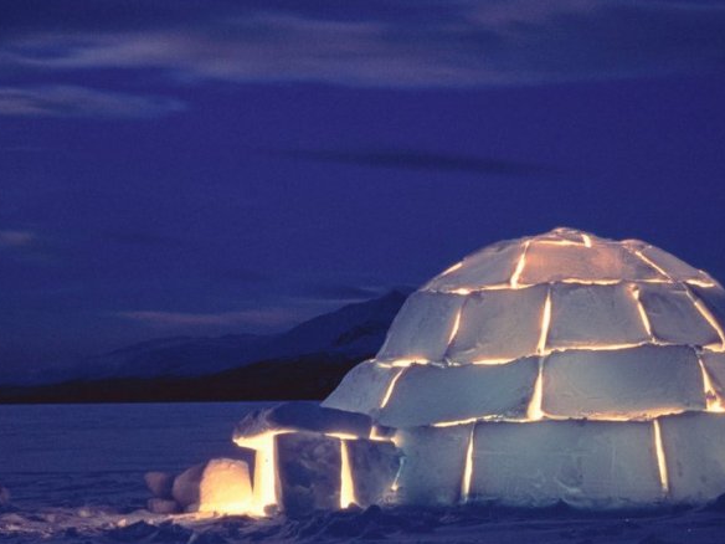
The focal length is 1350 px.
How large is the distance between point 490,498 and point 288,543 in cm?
228

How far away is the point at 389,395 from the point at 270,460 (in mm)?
1437

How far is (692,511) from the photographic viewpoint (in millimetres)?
12086

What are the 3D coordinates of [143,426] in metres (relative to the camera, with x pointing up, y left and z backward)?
(-4.49, 6.36, -38.91)

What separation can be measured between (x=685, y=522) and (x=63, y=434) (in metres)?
25.7

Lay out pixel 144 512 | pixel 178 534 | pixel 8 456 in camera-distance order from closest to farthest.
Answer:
pixel 178 534
pixel 144 512
pixel 8 456

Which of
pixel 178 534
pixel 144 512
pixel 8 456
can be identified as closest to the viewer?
pixel 178 534

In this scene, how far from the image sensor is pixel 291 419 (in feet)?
41.8

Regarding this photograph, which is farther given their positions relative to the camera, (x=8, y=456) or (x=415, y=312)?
(x=8, y=456)

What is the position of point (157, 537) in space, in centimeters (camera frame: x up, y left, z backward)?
(-226, 175, -1142)

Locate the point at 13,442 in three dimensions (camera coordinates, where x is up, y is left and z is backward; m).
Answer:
(-3.85, 7.87, -30.05)

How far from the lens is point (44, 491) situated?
646 inches

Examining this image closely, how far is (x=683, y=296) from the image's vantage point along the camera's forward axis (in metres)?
13.9

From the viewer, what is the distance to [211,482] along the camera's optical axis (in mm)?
13341

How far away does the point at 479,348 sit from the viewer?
13.4 metres

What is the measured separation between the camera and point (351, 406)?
14.2 metres

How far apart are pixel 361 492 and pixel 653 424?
9.13 feet

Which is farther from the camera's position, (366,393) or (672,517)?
(366,393)

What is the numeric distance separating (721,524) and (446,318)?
376cm

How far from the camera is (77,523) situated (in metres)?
12.6

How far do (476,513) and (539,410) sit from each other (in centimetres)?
114

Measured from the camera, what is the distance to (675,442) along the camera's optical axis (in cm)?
1256

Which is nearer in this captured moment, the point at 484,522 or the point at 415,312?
the point at 484,522
